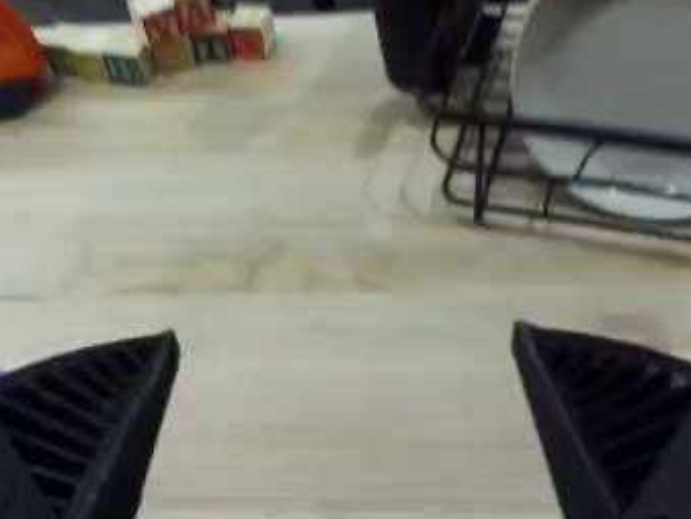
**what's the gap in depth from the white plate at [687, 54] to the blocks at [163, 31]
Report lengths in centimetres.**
Around 16.2 centimetres

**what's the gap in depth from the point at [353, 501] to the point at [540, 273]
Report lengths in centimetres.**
Around 8.4 centimetres

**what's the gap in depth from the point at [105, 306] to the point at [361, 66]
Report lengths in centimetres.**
Around 15.0 centimetres

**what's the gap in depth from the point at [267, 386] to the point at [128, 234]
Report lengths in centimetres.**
Around 8.5 centimetres

